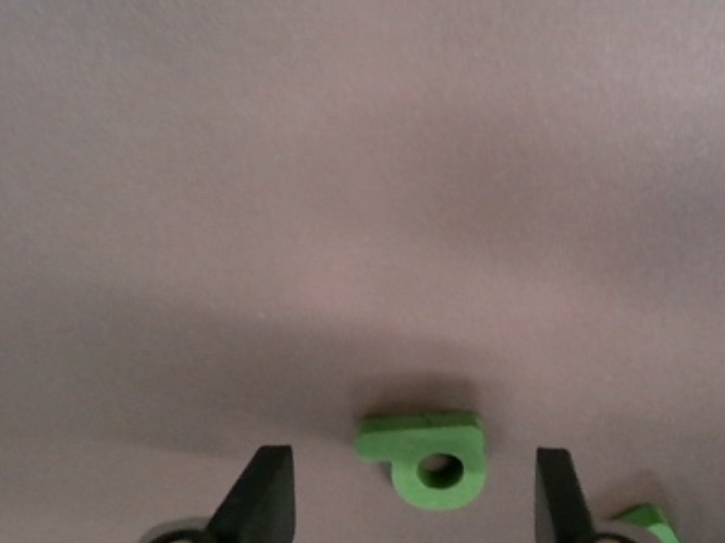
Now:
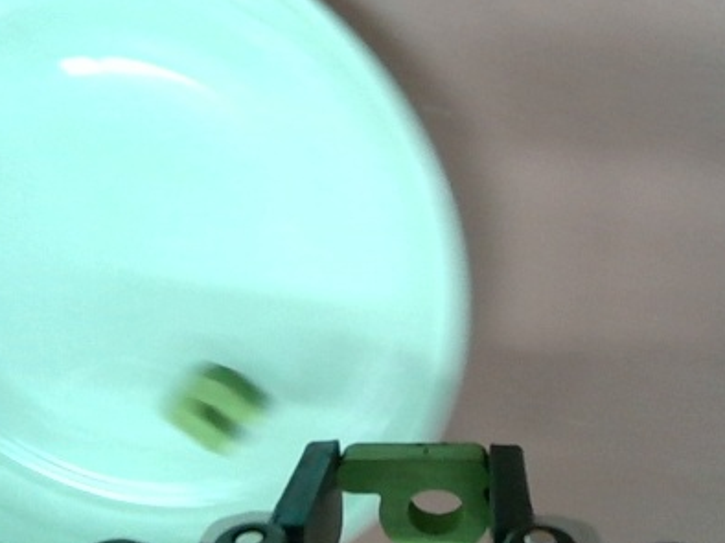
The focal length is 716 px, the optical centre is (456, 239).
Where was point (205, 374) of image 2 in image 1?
out of view
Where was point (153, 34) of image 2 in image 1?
out of view
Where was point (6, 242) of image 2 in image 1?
out of view
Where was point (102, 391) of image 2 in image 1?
out of view
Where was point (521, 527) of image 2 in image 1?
on the gripper
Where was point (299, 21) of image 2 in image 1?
out of view
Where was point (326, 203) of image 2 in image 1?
out of view
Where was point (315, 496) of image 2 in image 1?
on the gripper
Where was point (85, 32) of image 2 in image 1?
out of view
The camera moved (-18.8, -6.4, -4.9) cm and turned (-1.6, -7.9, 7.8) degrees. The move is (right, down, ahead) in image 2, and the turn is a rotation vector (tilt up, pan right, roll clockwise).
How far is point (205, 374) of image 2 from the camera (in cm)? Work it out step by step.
Match in image 1: out of view, so can't triangulate
Depth ≈ 21.5 cm
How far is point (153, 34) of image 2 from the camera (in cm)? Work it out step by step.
Match in image 1: out of view, so can't triangulate
Depth ≈ 19.2 cm
